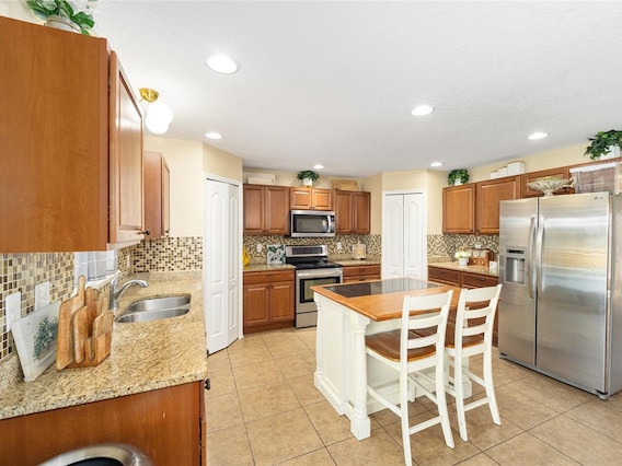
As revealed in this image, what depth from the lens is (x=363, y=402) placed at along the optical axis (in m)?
1.94

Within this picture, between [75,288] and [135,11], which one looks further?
[75,288]

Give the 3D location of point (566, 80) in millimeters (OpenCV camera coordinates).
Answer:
(1643, -980, 1711)

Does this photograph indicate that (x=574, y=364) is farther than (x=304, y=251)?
No

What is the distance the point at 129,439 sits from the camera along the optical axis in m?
1.05

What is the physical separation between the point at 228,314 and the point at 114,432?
253 centimetres

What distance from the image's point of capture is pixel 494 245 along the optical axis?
398cm

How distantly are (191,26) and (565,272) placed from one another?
11.2ft

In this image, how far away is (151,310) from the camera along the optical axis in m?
2.34

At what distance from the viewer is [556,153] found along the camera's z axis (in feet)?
10.4

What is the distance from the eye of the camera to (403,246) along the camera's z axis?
177 inches

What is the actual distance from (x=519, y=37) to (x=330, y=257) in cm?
403

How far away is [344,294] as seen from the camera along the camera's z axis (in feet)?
7.58

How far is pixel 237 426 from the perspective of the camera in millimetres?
2080

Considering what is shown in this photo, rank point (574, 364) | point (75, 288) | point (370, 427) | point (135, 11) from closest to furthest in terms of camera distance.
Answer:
point (135, 11)
point (75, 288)
point (370, 427)
point (574, 364)

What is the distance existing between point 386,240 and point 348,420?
303cm

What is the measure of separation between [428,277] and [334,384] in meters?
2.60

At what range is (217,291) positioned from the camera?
3378mm

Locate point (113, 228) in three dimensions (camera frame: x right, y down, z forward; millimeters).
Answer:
(-672, -17, 990)

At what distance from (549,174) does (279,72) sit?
3.19 meters

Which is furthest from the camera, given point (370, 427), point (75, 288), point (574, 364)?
point (574, 364)

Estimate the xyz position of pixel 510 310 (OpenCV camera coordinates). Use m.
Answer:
(2.16, 0.83, 2.91)

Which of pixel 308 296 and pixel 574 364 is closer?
pixel 574 364
